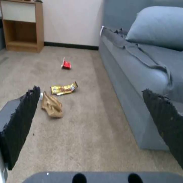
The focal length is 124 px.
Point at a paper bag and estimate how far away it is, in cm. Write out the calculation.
Position in the image: (52, 105)
Endpoints: (42, 97), (62, 116)
Size in pixels = √((62 − 42)² + (116 − 97)²) = 28 px
Actual size ≈ 16.5 cm
Distance = focal length × actual size ÷ size in pixels = 124 × 16.5 ÷ 28 = 73.1 cm
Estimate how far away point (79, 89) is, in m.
0.985
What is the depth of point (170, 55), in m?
0.619
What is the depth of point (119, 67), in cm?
89.5
